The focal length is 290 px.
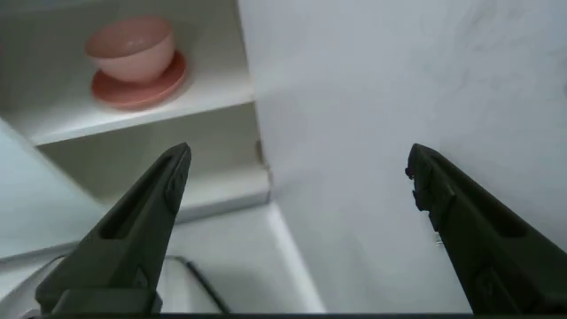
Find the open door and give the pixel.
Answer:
(400,133)

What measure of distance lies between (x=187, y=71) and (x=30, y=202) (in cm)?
41.3

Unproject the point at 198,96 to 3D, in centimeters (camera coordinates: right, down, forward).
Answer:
(-13.4, -10.2, 45.7)

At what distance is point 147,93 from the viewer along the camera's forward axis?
457 mm

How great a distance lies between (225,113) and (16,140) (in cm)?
43.3

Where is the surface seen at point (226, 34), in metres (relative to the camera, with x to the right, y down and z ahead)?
(-0.102, -0.233, 0.526)

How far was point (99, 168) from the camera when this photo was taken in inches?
28.31

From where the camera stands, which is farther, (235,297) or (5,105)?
(235,297)

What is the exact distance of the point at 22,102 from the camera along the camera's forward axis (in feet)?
1.579

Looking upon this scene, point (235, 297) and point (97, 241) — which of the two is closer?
point (97, 241)

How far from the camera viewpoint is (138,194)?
9.3cm

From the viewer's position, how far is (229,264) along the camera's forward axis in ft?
2.289

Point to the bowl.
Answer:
[131, 49]

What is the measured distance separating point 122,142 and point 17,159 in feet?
0.987

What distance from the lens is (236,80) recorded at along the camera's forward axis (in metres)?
0.465

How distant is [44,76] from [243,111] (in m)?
0.414

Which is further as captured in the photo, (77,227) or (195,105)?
(77,227)

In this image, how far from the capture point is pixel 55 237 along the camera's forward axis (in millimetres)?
687

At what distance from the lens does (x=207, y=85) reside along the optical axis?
1.526ft
